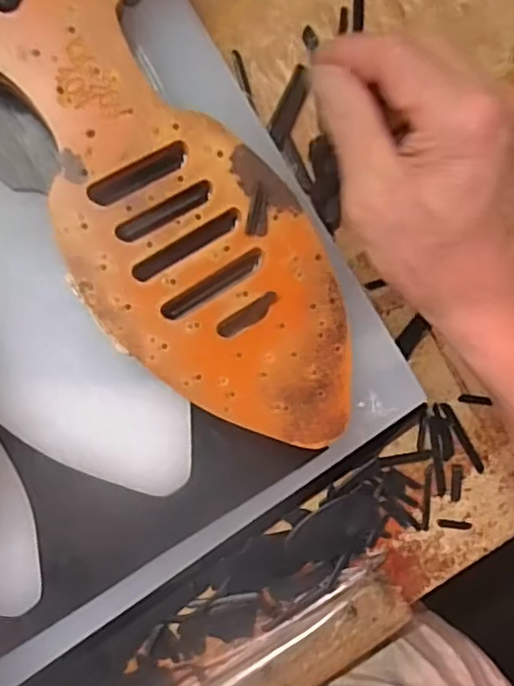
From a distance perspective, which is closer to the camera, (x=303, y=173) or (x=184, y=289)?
(x=184, y=289)

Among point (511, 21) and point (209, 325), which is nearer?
point (209, 325)

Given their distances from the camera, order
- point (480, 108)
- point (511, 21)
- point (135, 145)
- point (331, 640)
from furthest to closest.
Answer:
1. point (511, 21)
2. point (331, 640)
3. point (135, 145)
4. point (480, 108)

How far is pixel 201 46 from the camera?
13.48 inches

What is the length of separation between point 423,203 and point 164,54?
0.147 meters

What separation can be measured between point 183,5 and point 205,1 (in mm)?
31

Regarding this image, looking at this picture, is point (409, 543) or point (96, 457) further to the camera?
point (409, 543)

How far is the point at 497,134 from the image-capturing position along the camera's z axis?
274mm

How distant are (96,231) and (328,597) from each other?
0.234 m

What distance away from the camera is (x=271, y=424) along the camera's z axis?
1.017 feet

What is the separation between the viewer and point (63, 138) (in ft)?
0.987

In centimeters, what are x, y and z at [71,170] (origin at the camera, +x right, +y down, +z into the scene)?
(-8.0, -7.2, 30.1)

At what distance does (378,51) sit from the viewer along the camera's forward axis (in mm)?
296

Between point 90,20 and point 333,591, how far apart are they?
0.306 metres

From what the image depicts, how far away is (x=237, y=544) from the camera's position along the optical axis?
360mm

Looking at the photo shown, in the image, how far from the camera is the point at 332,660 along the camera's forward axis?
1.131 feet

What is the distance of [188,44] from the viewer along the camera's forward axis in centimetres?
34.1

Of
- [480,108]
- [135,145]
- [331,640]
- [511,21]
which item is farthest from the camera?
[511,21]

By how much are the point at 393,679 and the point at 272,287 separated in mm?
267

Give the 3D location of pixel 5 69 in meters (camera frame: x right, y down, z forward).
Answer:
(-0.106, -0.111, 0.300)

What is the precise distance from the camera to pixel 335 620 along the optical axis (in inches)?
13.73

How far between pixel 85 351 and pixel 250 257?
0.298 ft

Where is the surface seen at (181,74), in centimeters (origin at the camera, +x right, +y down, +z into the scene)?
(-3.6, -12.4, 34.1)
